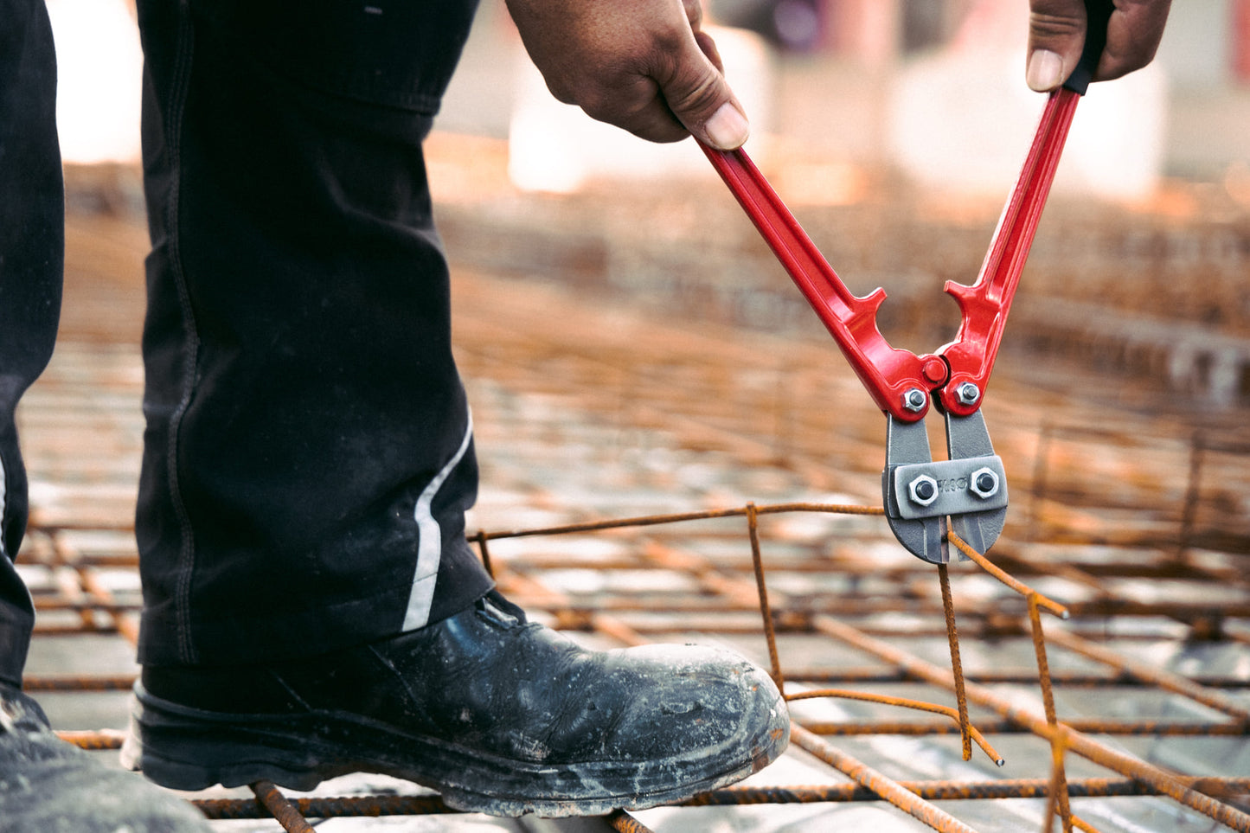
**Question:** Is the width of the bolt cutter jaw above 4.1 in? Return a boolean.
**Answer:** False

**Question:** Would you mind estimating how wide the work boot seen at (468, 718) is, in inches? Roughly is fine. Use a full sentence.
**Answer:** To grasp the work boot seen at (468, 718), the gripper must open about 4 in.

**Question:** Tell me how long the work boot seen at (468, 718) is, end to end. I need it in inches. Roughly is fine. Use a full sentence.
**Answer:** Judging from the image, the work boot seen at (468, 718) is about 12 in long.

